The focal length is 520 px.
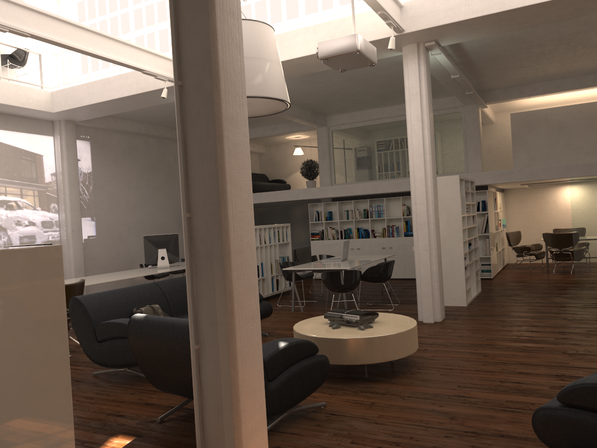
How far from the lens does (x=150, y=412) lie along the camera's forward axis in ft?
18.4

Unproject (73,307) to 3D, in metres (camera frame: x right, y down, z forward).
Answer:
(-3.08, 1.13, 7.06)

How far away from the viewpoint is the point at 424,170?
924 centimetres

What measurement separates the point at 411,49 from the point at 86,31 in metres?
5.63

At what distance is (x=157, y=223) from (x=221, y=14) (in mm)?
14047

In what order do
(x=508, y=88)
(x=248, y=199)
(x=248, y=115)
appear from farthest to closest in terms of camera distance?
(x=508, y=88) → (x=248, y=115) → (x=248, y=199)

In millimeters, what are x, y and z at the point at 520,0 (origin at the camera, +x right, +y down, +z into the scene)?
(3345, -3362, 7796)

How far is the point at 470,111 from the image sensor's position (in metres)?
15.0

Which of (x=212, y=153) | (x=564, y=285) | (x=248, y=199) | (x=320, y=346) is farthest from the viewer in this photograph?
(x=564, y=285)

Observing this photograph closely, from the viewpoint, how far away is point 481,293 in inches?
477

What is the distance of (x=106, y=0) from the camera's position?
43.7 feet

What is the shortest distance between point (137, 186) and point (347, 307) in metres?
8.81

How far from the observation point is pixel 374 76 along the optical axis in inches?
490

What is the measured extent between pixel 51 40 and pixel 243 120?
230 inches

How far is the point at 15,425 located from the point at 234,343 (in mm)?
1397

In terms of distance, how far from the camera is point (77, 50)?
8596 mm

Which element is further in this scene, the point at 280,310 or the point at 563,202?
the point at 563,202

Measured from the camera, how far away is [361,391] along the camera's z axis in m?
5.85

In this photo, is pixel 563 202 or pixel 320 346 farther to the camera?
pixel 563 202

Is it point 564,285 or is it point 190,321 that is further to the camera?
point 564,285

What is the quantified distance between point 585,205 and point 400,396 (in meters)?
10.2

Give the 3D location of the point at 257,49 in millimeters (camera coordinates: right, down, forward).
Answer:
(-556, -2362, 6993)

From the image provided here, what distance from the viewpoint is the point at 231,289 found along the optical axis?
3.63 meters
